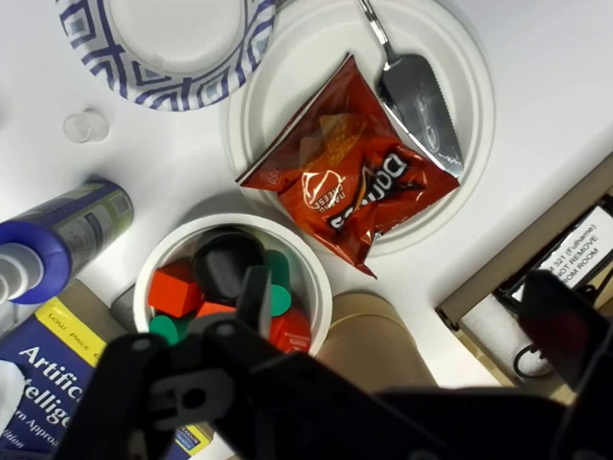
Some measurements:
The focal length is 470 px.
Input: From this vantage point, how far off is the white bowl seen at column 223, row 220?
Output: 34.9 centimetres
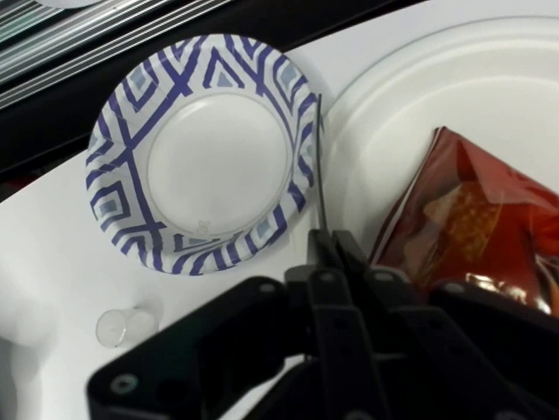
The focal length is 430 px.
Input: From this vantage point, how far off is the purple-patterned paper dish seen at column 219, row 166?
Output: 28.3 centimetres
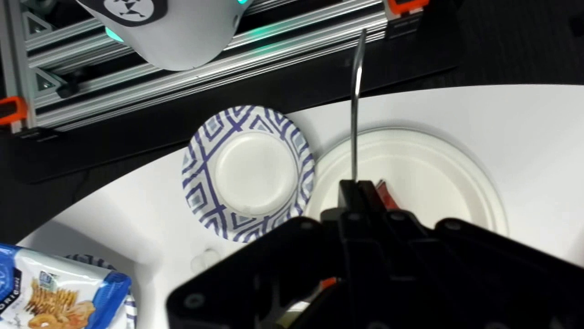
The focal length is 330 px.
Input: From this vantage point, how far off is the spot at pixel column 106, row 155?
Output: 43.7 centimetres
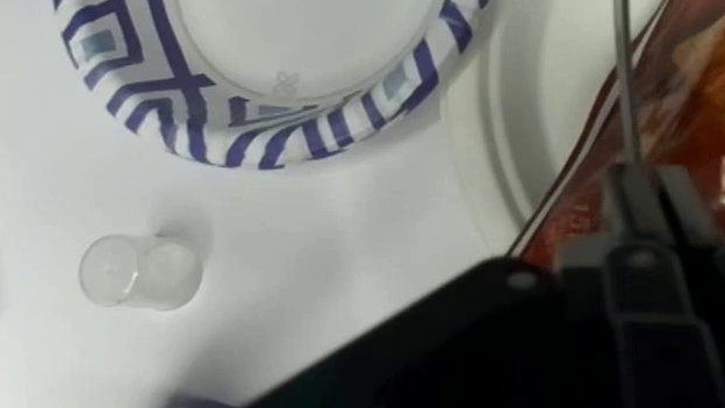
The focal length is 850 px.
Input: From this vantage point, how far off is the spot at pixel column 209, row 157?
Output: 26.6 centimetres
